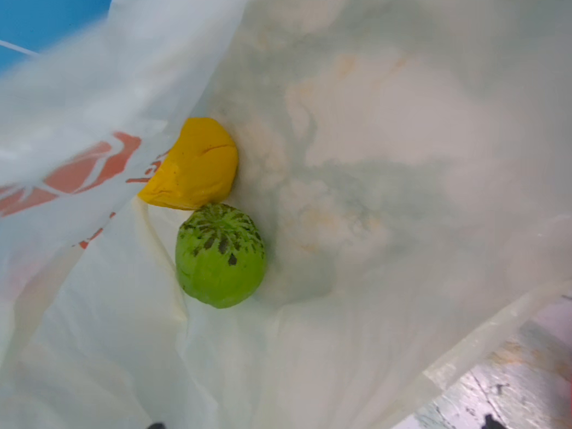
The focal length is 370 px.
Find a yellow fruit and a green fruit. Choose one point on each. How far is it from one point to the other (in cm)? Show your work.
Yellow fruit: pixel (194, 164), depth ≈ 27.1 cm
Green fruit: pixel (220, 255), depth ≈ 24.7 cm
Difference across the image ≈ 6.7 cm
Depth difference = 27.1 − 24.7 = 2.4 cm
Straight-line distance = √(difference across the image² + depth difference²) = √(6.7² + 2.4²) = 7.1 cm
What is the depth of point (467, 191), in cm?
19.3
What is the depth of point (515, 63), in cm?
17.3
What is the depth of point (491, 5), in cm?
17.7
